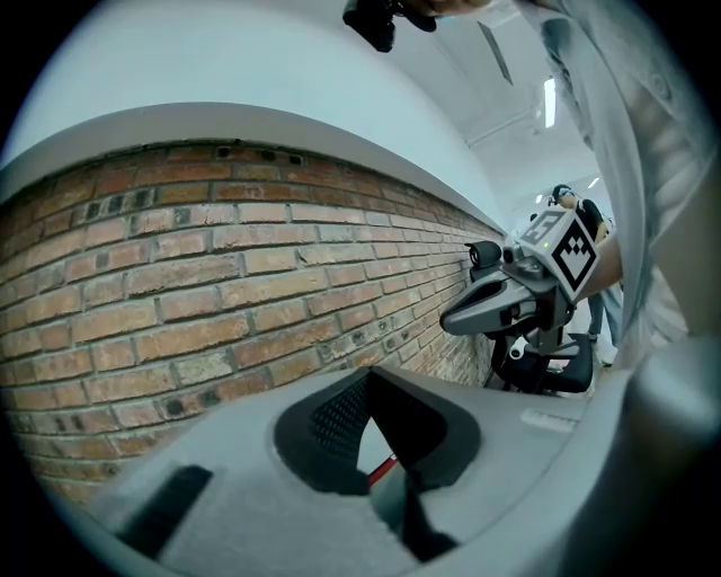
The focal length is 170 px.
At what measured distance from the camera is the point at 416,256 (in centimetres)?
67.5

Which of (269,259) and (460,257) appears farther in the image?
(460,257)

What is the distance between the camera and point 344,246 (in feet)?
1.514

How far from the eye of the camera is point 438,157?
74.5cm

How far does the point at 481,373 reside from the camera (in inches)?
40.68

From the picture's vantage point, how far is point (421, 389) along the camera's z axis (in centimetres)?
7.5

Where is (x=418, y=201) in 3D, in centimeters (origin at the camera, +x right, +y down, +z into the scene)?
(27.9, -42.5, 77.3)

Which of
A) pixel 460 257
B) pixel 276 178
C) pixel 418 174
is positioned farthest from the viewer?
pixel 460 257

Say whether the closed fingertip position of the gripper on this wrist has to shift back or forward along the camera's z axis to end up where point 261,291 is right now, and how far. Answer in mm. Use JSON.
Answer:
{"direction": "forward", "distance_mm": 209}

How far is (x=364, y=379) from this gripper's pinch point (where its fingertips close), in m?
0.015

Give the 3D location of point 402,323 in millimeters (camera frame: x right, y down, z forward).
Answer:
(137, 130, 564)

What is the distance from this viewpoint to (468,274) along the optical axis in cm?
104.9

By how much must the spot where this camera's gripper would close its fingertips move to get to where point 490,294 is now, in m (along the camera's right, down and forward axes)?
(0.160, -0.042, 0.083)

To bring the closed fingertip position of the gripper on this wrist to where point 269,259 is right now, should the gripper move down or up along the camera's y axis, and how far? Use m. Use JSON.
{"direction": "up", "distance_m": 0.111}

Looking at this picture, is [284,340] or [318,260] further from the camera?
[318,260]

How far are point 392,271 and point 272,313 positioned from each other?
39.6 centimetres

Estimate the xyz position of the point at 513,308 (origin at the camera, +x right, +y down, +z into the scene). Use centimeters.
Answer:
(15.3, 2.2, 13.9)

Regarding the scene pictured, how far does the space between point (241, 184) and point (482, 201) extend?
6.201ft

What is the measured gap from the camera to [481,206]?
1.216 metres

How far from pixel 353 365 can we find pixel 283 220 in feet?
1.327

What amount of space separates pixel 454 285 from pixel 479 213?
0.895 metres

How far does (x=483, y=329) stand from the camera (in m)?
0.160

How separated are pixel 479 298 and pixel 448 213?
3.403 ft

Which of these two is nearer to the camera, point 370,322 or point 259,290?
point 259,290

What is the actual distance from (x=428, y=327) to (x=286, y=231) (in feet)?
2.001

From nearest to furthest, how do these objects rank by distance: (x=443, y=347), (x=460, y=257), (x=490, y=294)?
(x=490, y=294) < (x=443, y=347) < (x=460, y=257)

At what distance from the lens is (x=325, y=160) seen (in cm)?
46.1
